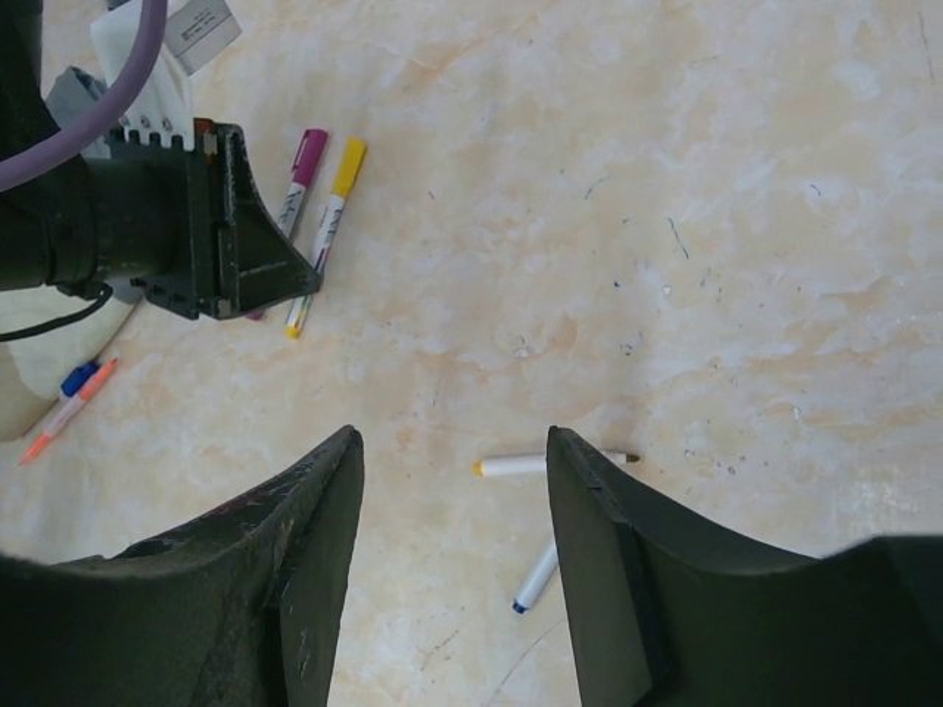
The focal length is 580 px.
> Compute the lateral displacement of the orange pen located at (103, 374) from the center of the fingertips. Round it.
0.29 metres left.
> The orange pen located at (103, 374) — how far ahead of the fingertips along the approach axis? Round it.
0.20 metres.
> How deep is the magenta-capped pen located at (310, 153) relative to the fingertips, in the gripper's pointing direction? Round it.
0.28 metres.
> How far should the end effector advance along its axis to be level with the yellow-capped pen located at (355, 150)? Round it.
0.27 metres.
